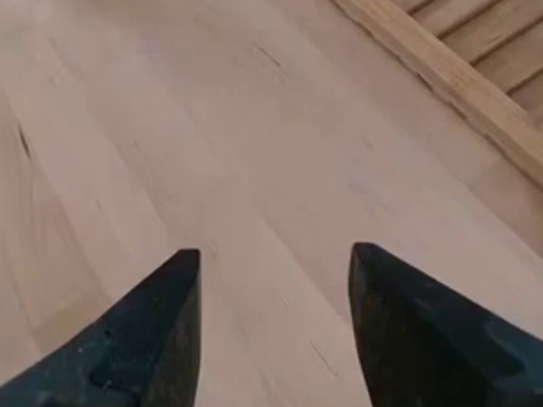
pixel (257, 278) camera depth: 0.302m.
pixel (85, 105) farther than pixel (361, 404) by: 0.110m.
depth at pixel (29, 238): 0.338m.
